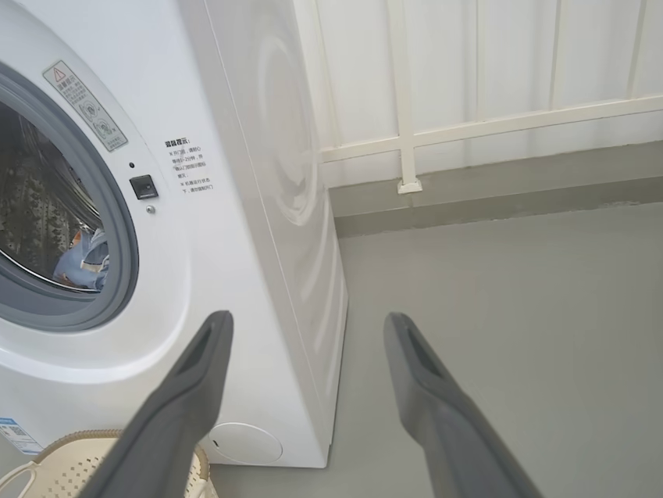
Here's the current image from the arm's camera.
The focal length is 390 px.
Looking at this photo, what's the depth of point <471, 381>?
0.675 metres.
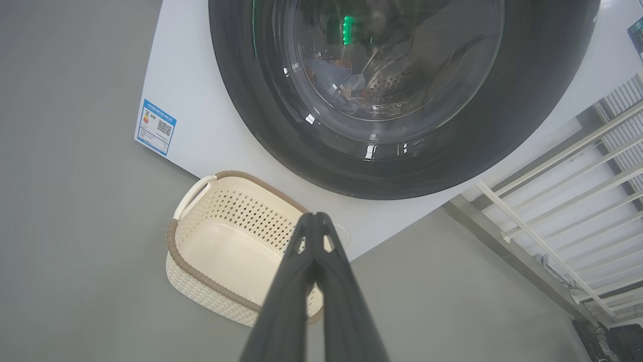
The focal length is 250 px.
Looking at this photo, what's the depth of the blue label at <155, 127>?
0.497 metres.
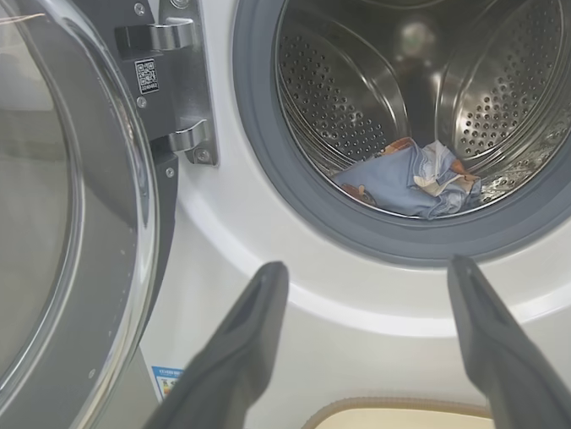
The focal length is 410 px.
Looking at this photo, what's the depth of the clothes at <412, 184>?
0.449 metres.
